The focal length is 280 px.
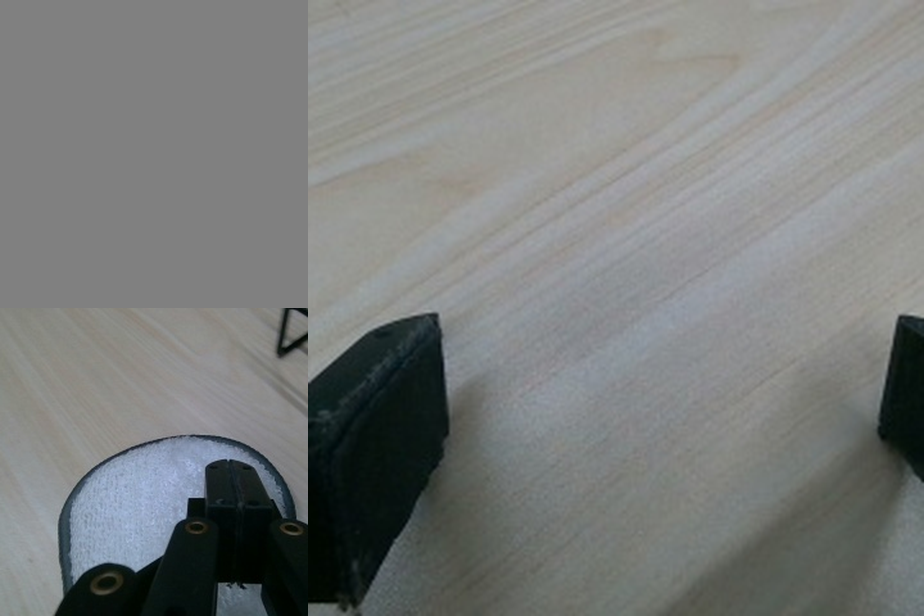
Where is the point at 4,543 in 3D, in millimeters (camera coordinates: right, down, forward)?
(-67, 37, 140)

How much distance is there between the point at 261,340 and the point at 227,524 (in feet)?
0.464

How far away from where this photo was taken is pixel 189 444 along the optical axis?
0.125 meters

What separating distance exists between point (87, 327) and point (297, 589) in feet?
0.659

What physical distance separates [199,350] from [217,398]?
39 mm

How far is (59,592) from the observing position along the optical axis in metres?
0.120

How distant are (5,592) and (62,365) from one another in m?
0.129

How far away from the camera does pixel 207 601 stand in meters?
0.047

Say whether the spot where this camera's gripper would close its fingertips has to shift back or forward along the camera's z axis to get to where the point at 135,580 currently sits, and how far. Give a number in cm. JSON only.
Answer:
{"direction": "back", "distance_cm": 5.3}

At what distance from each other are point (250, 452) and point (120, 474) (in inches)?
2.27

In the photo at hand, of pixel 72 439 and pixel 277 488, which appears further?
pixel 72 439

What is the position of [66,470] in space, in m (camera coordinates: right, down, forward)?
(-0.044, 0.004, 0.151)

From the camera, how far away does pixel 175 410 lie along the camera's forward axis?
6.12 inches

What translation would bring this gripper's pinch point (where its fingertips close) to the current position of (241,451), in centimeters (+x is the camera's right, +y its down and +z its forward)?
(1.1, -1.1, 0.9)

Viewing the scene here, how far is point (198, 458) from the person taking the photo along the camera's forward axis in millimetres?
120

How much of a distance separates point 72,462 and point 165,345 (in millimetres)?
92

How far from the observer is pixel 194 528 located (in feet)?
0.229

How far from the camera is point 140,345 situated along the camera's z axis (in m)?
0.182

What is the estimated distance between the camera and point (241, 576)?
0.073 metres

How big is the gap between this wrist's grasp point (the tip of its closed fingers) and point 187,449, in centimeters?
2.2

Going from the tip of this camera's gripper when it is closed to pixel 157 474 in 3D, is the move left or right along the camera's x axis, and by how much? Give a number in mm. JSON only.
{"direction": "left", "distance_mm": 25}

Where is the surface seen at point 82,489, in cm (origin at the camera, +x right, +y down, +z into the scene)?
(-2.8, 1.1, 12.1)

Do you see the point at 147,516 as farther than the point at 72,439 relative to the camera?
No

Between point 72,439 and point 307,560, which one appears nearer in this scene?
point 307,560

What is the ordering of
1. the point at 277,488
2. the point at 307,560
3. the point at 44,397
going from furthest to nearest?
the point at 44,397 > the point at 277,488 > the point at 307,560

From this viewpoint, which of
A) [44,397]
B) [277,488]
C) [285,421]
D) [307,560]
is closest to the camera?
[307,560]

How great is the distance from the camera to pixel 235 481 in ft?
0.277
